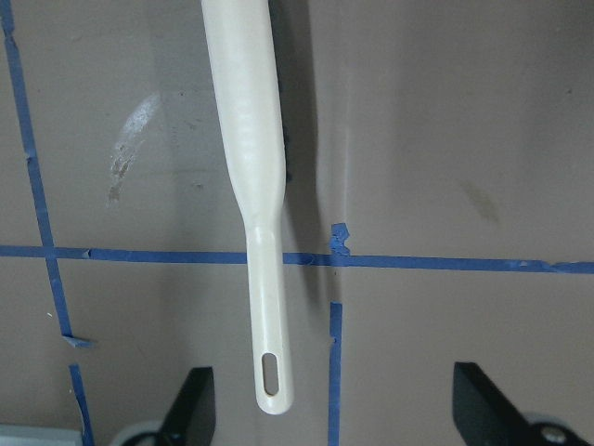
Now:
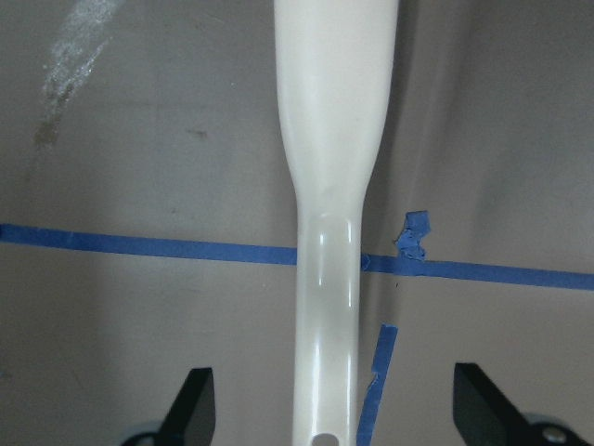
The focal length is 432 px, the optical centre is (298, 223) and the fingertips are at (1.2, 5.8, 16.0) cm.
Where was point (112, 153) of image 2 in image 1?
[151, 202]
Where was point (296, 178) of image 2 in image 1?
[241, 209]
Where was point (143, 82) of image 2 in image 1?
[164, 159]
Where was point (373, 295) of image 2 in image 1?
[321, 282]
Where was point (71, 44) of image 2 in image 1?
[125, 142]
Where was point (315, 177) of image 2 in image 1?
[249, 207]
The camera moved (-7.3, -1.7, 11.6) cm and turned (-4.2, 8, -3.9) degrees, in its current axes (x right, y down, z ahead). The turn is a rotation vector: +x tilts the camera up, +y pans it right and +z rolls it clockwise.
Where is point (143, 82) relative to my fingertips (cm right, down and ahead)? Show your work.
Match in image 1: (164, 159)
Lens distortion: small
Corrected for the turn = (164, 159) rotated by (4.2, -8, 3.9) degrees = (98, 110)
Disparity in x = 98 - 143 = -45 px
Pixels from centre = 98 - 298 = -200 px
Depth = (focal length * move right - pixels from centre * move ahead) / disparity = (432 * (-7.3) - (-200) * 11.6) / (-45) = (-3153.6 - (-2320)) / (-45) = -833.6 / (-45) = 18.5 cm
Right of the camera = (x - centre x) * depth / focal length = (143 - 298) * 18.5 / 432 = -6.6 cm
Down from the camera = (y - centre y) * depth / focal length = (82 - 223) * 18.5 / 432 = -6.0 cm
Offset = (right, down, depth) - fingertips = (-6.6, -6.0, 18.5) - (1.2, 5.8, 16.0) = (-7.8, -11.8, 2.5) cm
If I closed now, would that point be between the fingertips? no
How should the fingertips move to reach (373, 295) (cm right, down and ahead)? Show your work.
Match in image 1: (321, 282)
Lens distortion: small
Corrected for the turn = (321, 282) rotated by (4.2, -8, 3.9) degrees = (258, 249)
Disparity in x = 258 - 373 = -115 px
Pixels from centre = 258 - 298 = -40 px
Depth = (focal length * move right - pixels from centre * move ahead) / disparity = (432 * (-7.3) - (-40) * 11.6) / (-115) = (-3153.6 - (-464)) / (-115) = -2689.6 / (-115) = 23.4 cm
Right of the camera = (x - centre x) * depth / focal length = (373 - 298) * 23.4 / 432 = 4.1 cm
Down from the camera = (y - centre y) * depth / focal length = (295 - 223) * 23.4 / 432 = 3.9 cm
Offset = (right, down, depth) - fingertips = (4.1, 3.9, 23.4) - (1.2, 5.8, 16.0) = (2.9, -1.9, 7.4) cm
If I closed now, would that point be between the fingertips? no
